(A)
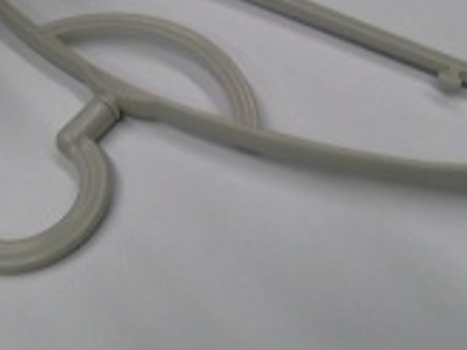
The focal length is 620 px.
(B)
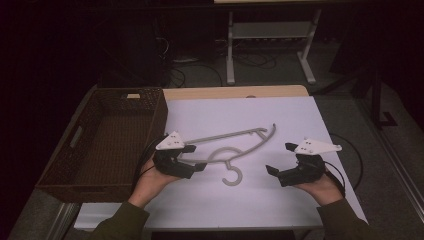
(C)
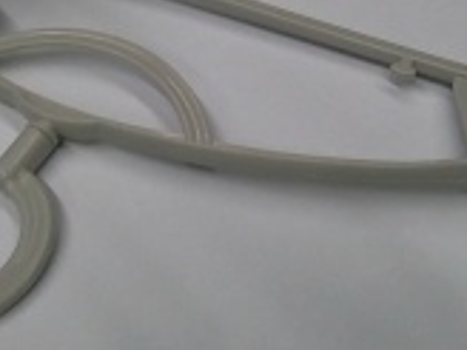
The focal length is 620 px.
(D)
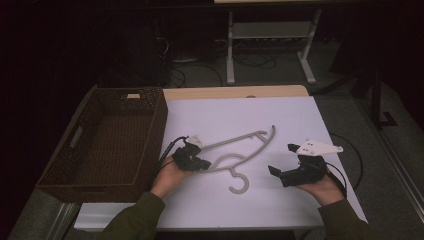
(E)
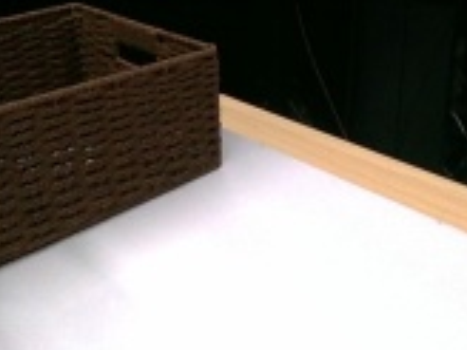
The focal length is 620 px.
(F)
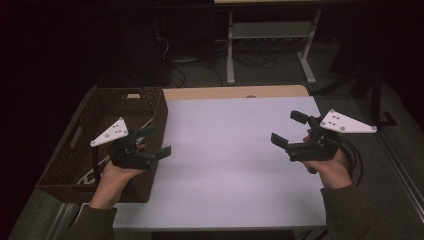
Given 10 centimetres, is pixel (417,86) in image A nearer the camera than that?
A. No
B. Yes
A
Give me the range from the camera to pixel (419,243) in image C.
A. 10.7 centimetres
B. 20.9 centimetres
B
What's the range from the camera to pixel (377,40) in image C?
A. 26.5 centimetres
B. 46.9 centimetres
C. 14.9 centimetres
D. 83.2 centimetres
A
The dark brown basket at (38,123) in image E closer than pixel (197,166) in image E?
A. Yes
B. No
A
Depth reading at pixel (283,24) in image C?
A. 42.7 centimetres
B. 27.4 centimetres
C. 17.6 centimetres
B
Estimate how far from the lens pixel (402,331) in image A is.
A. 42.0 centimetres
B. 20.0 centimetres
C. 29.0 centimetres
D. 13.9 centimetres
B
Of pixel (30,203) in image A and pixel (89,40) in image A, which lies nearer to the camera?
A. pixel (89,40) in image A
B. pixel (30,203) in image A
B
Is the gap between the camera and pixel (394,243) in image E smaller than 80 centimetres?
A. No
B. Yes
B
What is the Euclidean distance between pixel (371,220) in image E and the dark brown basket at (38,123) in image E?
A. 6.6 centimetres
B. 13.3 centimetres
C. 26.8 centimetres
C
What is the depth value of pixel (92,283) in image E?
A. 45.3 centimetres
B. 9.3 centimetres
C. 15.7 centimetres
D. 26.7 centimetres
A
